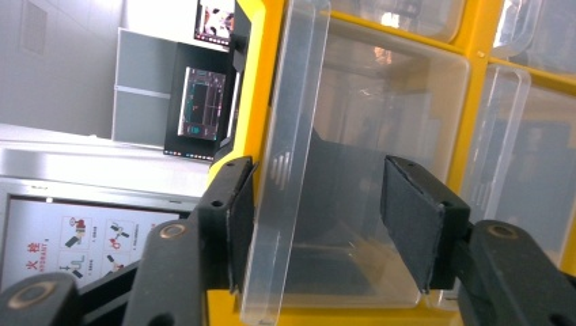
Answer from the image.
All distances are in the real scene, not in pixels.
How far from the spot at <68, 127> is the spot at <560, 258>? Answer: approx. 3394 millimetres
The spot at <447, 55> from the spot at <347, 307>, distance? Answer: approx. 117 millimetres
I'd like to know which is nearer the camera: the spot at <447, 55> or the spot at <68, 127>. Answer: the spot at <447, 55>
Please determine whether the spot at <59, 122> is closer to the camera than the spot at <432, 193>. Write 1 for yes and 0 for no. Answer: 0
